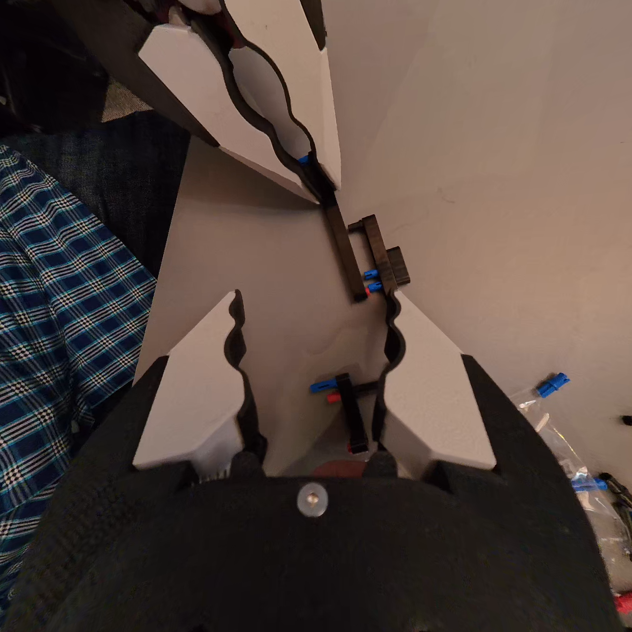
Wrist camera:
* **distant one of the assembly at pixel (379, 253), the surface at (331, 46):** the surface at (331, 46)
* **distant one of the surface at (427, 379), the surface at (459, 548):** the surface at (427, 379)
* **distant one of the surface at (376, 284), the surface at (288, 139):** the surface at (288, 139)
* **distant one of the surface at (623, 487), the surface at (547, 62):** the surface at (547, 62)
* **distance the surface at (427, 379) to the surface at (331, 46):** 0.240 meters
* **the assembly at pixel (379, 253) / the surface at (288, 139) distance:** 0.108 meters
